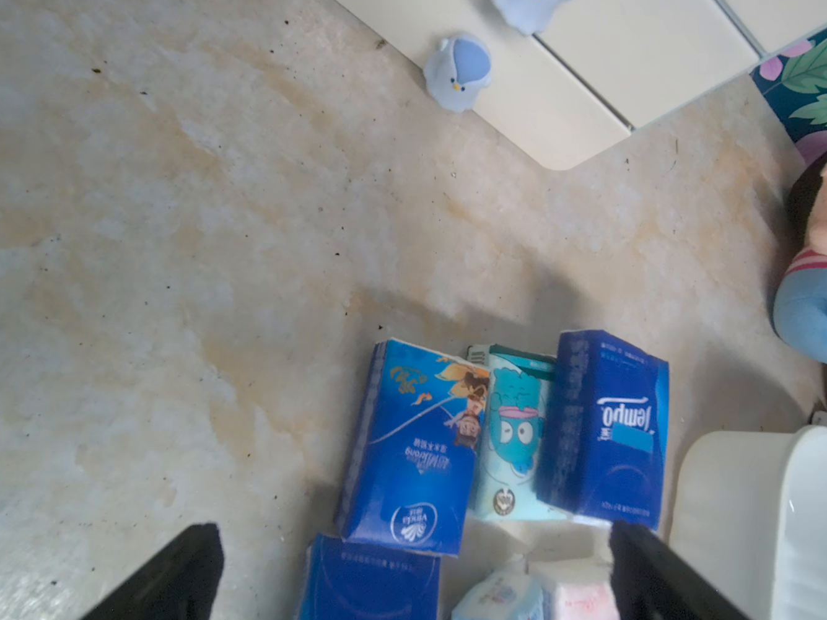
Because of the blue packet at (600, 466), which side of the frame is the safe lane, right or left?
Left.
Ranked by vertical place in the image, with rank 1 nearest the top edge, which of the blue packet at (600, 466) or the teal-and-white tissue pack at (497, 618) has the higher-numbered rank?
The teal-and-white tissue pack.
